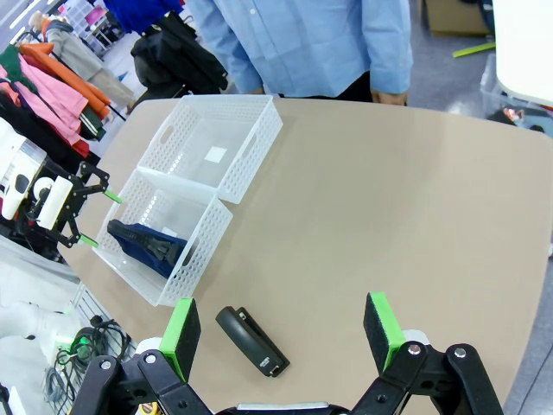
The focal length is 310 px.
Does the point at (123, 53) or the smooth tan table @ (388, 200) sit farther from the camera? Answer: The point at (123, 53).
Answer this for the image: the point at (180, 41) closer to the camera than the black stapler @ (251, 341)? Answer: No.
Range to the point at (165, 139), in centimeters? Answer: 78.1 cm.
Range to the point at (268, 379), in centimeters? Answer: 40.7 cm.
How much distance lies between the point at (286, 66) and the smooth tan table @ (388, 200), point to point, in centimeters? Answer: 35.9 cm.
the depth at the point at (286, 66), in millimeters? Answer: 606 mm.
